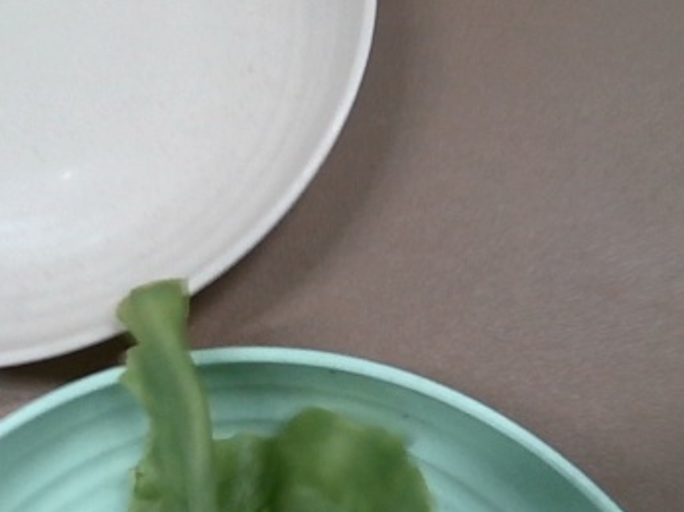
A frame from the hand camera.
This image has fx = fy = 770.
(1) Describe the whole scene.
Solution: A pale round dish fills the upper left, and a mint green dish sits along the bottom, both cut off by the frame. Leafy green pieces rest in the green dish, with one long piece reaching up over its rim. The surface beneath is a plain brownish color.
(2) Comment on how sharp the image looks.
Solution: The image is rather soft and slightly blurry, with little fine detail.
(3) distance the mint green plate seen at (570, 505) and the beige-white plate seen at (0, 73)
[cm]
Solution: Just about 18 cm.
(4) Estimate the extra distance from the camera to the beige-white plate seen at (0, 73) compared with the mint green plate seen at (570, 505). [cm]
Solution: About 4 cm further away.
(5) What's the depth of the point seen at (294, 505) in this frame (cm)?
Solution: Roughly 16 cm.
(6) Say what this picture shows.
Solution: It shows parts of a whitish dish and a mint green dish on a brownish surface, with leafy greens in the green one.
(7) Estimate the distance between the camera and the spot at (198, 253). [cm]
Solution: It's roughly 18 cm from the lens.
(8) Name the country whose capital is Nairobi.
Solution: Nairobi is the capital of Kenya.
